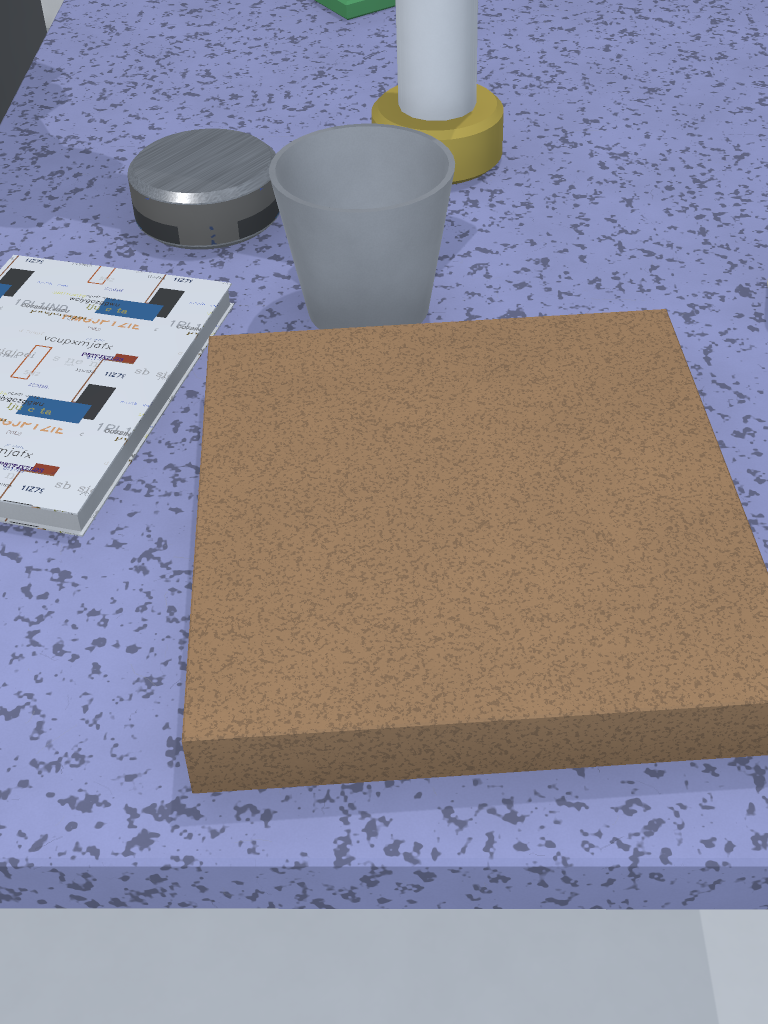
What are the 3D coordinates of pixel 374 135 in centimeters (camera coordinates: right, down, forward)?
(-0.5, -19.1, 69.0)

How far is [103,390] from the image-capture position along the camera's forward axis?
64.1 centimetres

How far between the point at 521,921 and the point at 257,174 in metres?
0.89

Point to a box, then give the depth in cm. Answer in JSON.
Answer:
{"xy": [466, 557], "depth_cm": 52.3}

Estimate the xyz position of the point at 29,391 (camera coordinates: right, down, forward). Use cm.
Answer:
(-16.7, -5.7, 64.2)

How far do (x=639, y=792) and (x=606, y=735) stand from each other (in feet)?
0.08

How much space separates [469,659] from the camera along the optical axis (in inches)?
19.06

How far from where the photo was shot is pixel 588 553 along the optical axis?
1.715 feet

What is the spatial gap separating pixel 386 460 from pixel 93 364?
0.571ft

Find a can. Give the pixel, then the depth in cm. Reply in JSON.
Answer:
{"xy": [203, 188], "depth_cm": 74.0}

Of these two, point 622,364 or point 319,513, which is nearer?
point 319,513

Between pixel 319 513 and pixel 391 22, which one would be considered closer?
pixel 319 513

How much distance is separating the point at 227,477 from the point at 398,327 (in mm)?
129

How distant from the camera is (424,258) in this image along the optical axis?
66.2 cm

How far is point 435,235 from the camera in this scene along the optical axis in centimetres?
65.9

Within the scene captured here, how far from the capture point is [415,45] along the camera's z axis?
0.77 meters

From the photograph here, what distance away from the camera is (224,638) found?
1.625ft

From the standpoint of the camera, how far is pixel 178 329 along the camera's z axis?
2.221ft

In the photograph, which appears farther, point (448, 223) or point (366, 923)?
point (366, 923)
